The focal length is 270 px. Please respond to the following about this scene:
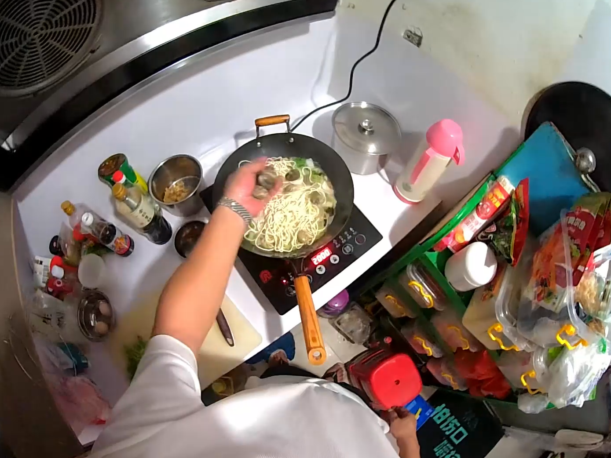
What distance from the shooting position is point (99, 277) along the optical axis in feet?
2.02

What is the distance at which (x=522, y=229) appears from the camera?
0.47 meters

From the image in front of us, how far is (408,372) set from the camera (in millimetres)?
1025

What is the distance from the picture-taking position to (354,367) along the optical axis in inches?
49.51

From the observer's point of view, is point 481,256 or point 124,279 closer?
point 481,256

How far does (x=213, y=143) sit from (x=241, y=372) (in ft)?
3.47

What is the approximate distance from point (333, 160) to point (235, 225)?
0.32 m

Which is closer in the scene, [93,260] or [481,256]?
[481,256]

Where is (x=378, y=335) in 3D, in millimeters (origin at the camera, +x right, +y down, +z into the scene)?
(365, 527, 1233)

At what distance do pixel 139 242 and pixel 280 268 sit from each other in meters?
0.47

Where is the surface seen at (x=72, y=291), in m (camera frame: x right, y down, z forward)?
(-0.706, 0.196, 0.576)

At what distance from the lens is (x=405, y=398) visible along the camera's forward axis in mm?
984

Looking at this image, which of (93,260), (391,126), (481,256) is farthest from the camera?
(391,126)

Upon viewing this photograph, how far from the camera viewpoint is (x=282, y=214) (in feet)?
2.15

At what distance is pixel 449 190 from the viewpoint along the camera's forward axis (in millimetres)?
765

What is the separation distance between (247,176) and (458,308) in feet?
2.09

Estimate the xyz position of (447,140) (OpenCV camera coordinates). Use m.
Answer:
(0.364, -0.224, 0.596)

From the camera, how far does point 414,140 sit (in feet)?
2.51

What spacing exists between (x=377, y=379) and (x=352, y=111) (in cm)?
105.2

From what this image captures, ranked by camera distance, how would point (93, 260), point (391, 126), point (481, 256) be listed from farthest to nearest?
point (391, 126) → point (93, 260) → point (481, 256)

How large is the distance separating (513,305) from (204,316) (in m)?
0.60

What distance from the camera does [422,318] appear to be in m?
0.86

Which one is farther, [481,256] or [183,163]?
[183,163]
